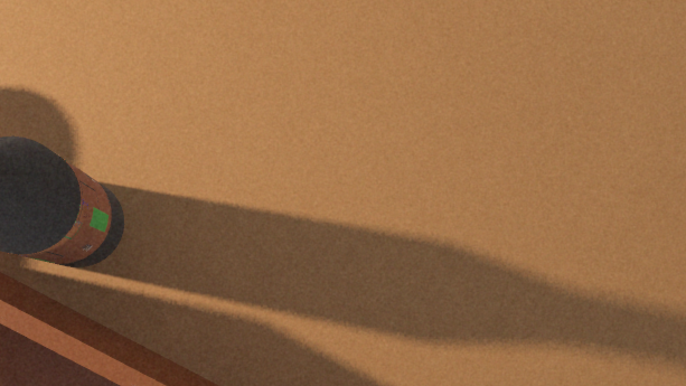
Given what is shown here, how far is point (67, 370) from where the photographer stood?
0.581m

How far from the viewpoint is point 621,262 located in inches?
23.99

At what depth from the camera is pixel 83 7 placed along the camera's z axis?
0.621m

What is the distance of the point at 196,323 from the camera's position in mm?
592

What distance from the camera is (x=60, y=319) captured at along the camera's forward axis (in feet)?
1.689

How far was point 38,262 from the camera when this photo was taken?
594 millimetres

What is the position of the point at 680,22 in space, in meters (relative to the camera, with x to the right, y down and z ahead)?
(0.250, -0.126, 0.637)

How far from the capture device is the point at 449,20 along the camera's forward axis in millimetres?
630

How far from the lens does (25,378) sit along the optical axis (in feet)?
1.901

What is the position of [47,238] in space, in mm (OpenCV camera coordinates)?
(-153, 24, 463)

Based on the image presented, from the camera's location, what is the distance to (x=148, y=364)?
0.515 meters
